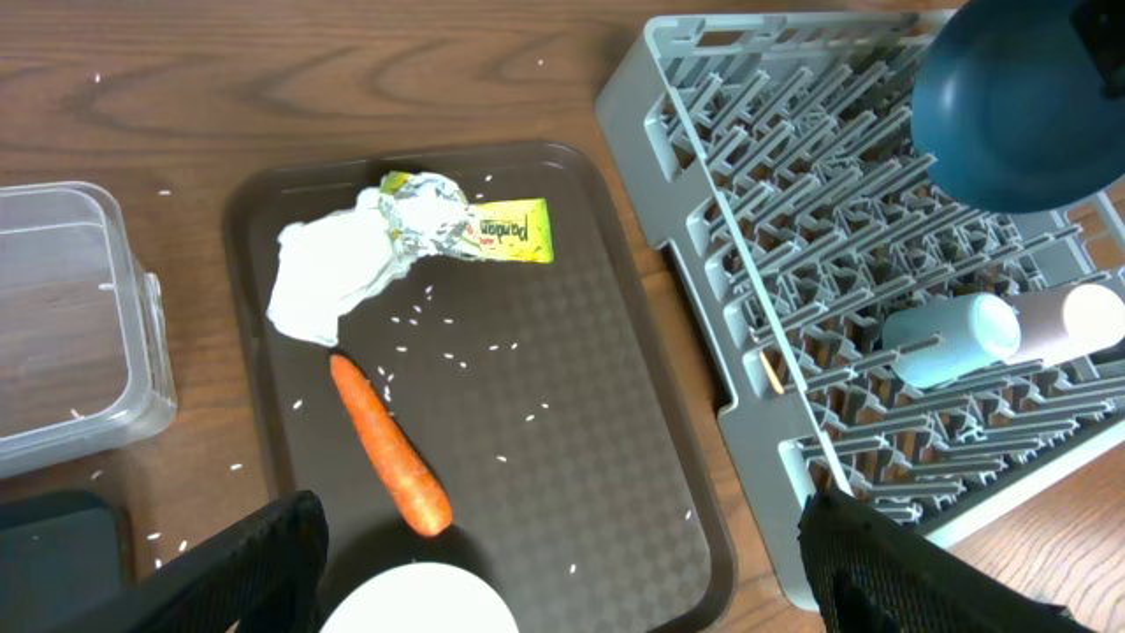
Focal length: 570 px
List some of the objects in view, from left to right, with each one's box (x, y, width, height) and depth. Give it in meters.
1. clear plastic container: [0, 183, 176, 295], 0.352 m
2. dark gray tray: [0, 491, 127, 142], 0.319 m
3. dark gray tray: [225, 142, 510, 491], 0.436 m
4. white napkin: [267, 188, 148, 158], 0.403 m
5. orange carrot: [330, 353, 124, 183], 0.364 m
6. gray dish rack: [596, 12, 529, 598], 0.521 m
7. light blue cup: [882, 294, 139, 95], 0.458 m
8. pale pink cup: [1004, 283, 121, 83], 0.483 m

